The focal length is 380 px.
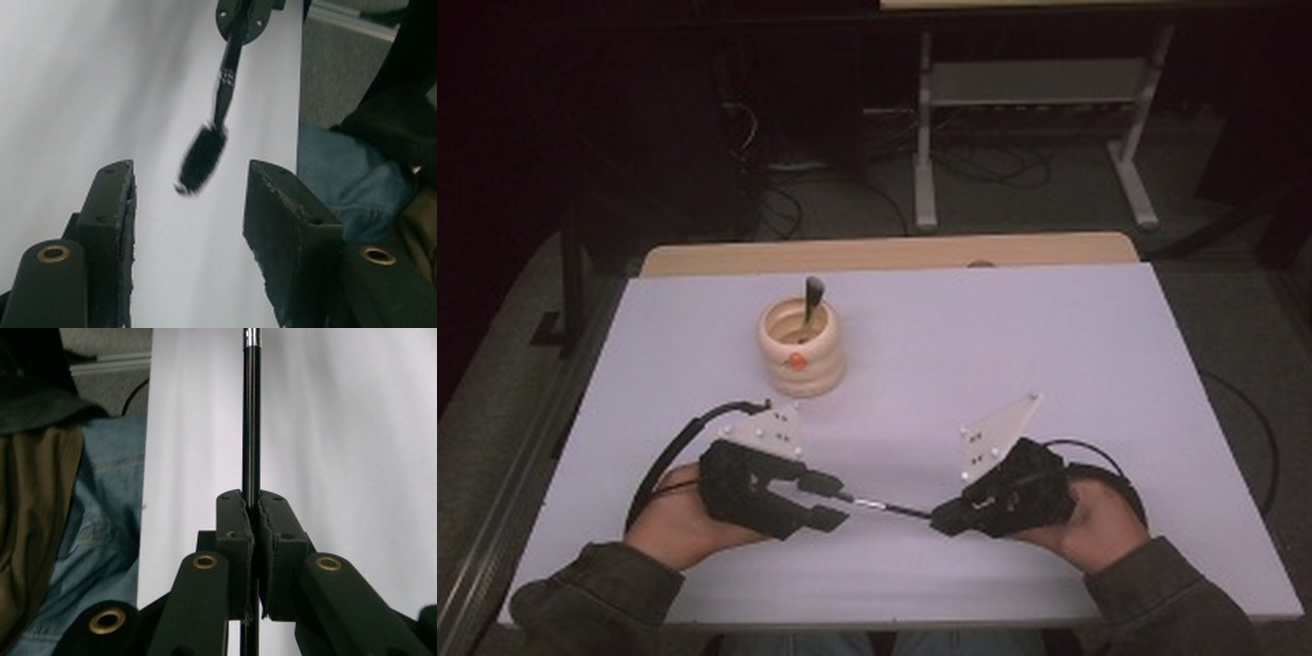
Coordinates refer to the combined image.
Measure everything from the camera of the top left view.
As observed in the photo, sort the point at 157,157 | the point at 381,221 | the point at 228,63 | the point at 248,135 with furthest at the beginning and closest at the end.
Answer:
the point at 381,221, the point at 248,135, the point at 157,157, the point at 228,63

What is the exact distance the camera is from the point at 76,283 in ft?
0.195

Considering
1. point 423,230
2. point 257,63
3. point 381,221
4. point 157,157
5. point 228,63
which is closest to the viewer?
point 228,63

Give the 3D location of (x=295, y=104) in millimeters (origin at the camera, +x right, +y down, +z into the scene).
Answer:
(52, -41, 275)

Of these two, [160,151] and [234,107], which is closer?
[160,151]

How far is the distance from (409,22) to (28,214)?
443 mm

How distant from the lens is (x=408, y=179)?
377 millimetres

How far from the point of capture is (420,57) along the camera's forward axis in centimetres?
46.7

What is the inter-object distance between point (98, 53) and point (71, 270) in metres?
0.217

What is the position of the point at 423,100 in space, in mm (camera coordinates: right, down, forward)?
(225, -70, 465)

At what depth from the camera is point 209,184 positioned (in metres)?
0.228

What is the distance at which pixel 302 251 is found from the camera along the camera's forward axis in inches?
3.08

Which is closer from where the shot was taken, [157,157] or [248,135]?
[157,157]

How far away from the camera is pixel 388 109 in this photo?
45.2 centimetres

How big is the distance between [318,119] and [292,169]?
0.912 metres

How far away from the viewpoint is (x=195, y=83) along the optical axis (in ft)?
0.853

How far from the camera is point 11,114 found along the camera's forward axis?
0.695 ft

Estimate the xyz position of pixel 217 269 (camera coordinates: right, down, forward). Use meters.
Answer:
(-0.002, 0.057, 0.206)

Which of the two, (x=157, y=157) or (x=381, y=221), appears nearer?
(x=157, y=157)

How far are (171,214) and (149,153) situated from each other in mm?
40

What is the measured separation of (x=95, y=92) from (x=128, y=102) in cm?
2.2

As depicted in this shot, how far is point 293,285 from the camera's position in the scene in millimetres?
80

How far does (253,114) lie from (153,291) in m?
0.133
